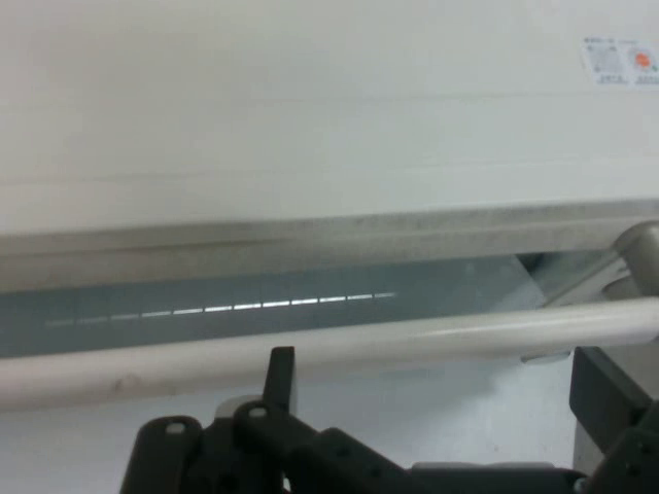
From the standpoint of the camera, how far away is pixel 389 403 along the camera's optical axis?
540mm

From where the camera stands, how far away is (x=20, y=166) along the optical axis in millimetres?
234

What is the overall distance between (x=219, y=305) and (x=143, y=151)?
0.985ft

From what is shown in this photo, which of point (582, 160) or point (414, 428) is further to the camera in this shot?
point (414, 428)

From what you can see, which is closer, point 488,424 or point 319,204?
point 319,204

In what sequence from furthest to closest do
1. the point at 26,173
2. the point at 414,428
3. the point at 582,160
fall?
the point at 414,428
the point at 582,160
the point at 26,173

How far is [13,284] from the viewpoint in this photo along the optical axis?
0.24m

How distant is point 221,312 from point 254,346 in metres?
0.30

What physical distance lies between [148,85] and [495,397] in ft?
1.40

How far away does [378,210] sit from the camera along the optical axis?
0.835ft

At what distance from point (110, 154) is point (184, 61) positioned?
5.2 centimetres

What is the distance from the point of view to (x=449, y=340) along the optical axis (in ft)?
0.81

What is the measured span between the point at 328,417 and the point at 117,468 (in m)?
0.17

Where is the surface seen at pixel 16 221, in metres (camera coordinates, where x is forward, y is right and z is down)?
(0.226, -0.112, -0.009)

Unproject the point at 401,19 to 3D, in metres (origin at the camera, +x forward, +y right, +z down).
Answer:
(0.291, 0.033, -0.106)

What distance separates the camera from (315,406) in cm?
52.9

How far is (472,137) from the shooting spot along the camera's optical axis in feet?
0.90

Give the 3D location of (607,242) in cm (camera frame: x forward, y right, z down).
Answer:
(31.0, 13.6, -0.2)

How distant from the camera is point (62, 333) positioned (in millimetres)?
501

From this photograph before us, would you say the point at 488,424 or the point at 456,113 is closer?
the point at 456,113

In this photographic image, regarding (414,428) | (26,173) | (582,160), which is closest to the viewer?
(26,173)

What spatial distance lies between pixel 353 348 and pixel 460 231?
0.08 m

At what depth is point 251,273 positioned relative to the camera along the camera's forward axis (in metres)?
0.27
